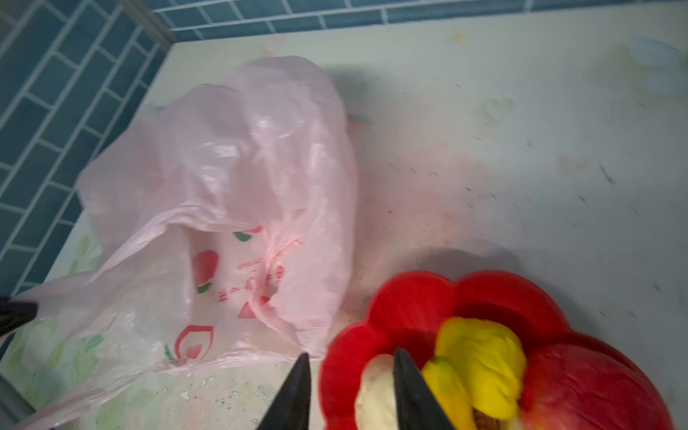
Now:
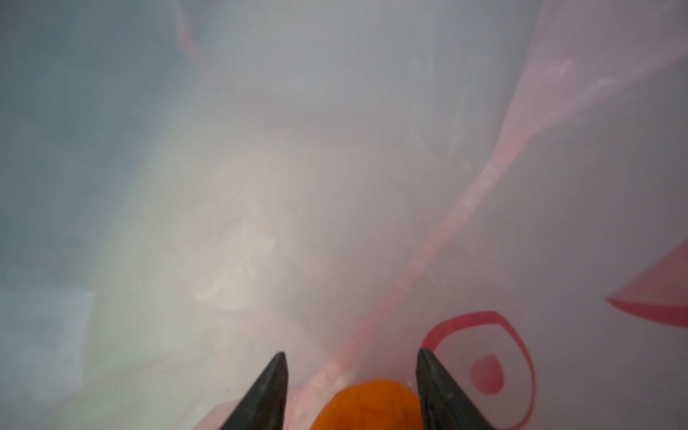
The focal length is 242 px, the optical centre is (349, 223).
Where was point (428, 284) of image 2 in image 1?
[239, 238]
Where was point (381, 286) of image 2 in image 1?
[224, 242]
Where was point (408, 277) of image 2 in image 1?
[233, 237]
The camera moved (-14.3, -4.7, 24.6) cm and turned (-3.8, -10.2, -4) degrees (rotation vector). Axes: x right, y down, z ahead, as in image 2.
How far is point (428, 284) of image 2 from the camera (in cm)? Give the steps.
Same point in image 1: (239, 238)
Lens distortion: small
Without the rotation = (239, 238) rotated by (3.8, 10.2, 4) degrees = (287, 216)
Shift in x = 287 - 428 = -141 px
Pixels from centre = 287 - 349 = -62 px
Depth = (focal length * move right - pixels from centre * move ahead) / shift = (242 * (-14.3) - (-62) * 24.6) / (-141) = (-3460.6 - (-1525.2)) / (-141) = -1935.4 / (-141) = 13.7 cm
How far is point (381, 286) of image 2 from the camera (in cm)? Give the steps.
Same point in image 1: (224, 242)
Lens distortion: small
Without the rotation = (224, 242) rotated by (3.8, 10.2, 4) degrees = (274, 218)
Shift in x = 274 - 381 = -107 px
Pixels from centre = 274 - 349 = -75 px
Depth = (focal length * move right - pixels from centre * move ahead) / shift = (242 * (-14.3) - (-75) * 24.6) / (-107) = (-3460.6 - (-1845)) / (-107) = -1615.6 / (-107) = 15.1 cm
